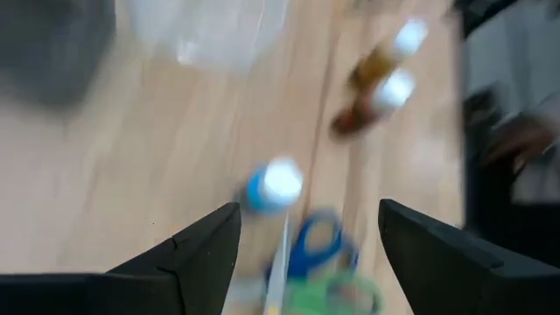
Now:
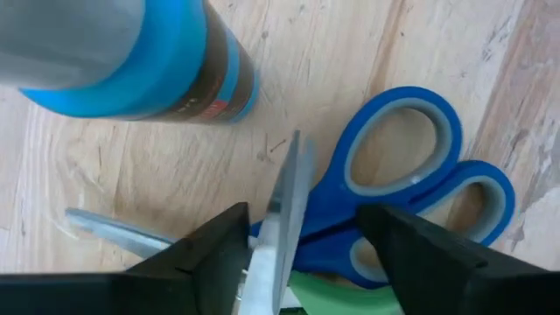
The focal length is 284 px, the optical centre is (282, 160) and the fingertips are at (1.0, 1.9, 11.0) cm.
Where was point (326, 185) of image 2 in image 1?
[297, 249]
